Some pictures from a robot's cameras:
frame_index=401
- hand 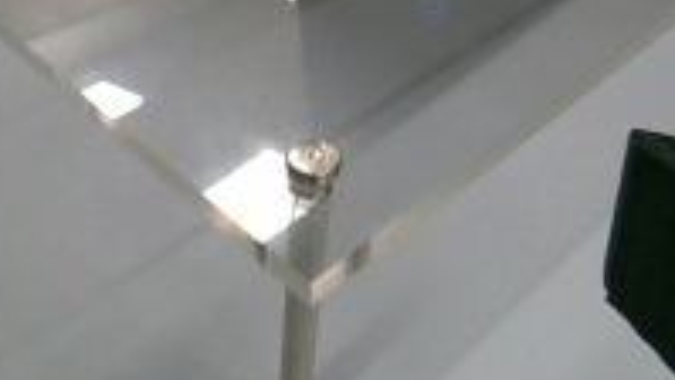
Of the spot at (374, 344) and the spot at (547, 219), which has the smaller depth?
The spot at (374, 344) and the spot at (547, 219) differ in depth, and the closer of them is the spot at (374, 344).
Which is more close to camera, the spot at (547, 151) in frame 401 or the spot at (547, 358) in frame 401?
In the comparison between the spot at (547, 151) in frame 401 and the spot at (547, 358) in frame 401, the closer to the camera is the spot at (547, 358) in frame 401.
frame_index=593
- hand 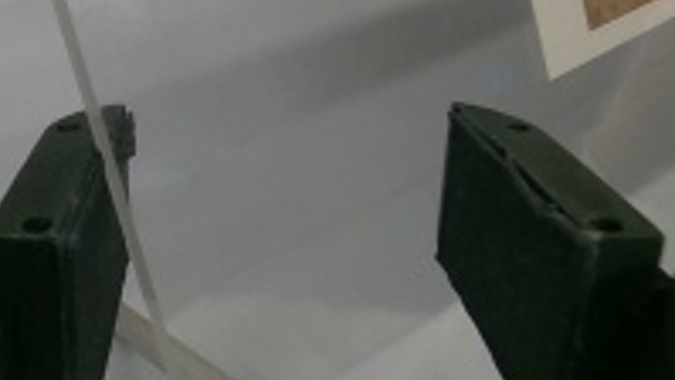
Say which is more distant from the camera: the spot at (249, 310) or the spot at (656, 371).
For the spot at (249, 310) versus the spot at (656, 371), the deeper object is the spot at (249, 310).
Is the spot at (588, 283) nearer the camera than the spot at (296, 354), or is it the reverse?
Comparing how far the spot at (588, 283) and the spot at (296, 354) are from the camera, the nearer is the spot at (588, 283).
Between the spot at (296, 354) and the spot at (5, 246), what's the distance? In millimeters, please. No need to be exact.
The distance from the spot at (296, 354) to the spot at (5, 246) is 100 mm.
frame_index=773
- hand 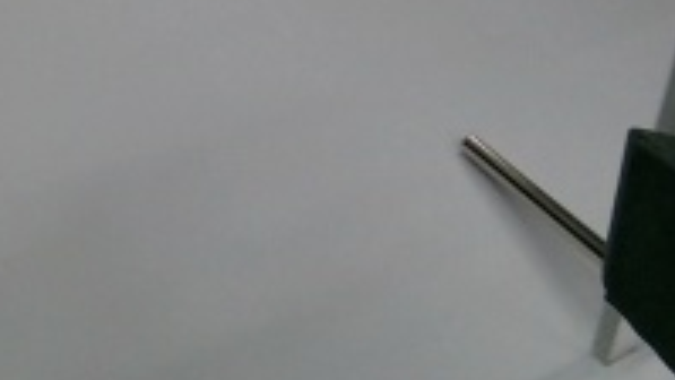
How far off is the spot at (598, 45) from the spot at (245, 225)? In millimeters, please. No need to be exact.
A straight line from the spot at (245, 225) to the spot at (598, 45) would be 138 mm long.
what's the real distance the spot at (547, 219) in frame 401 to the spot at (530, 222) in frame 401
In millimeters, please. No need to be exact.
A straight line from the spot at (547, 219) in frame 401 to the spot at (530, 222) in frame 401 would be 5 mm long.
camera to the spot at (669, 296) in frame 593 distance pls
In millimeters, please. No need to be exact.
Measured from the camera, the spot at (669, 296) in frame 593 is 82 mm away.
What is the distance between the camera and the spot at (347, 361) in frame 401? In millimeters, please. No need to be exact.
The spot at (347, 361) in frame 401 lies at roughly 163 mm from the camera.
